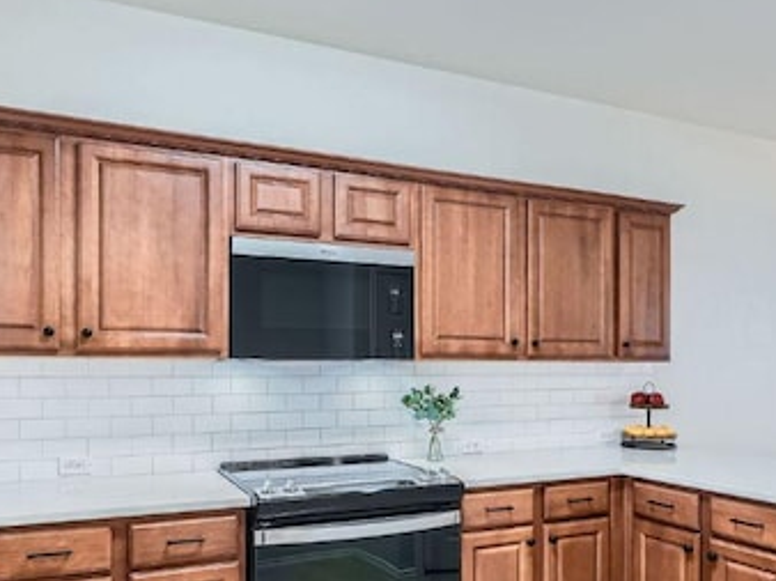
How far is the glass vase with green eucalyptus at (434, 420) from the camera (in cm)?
349.8
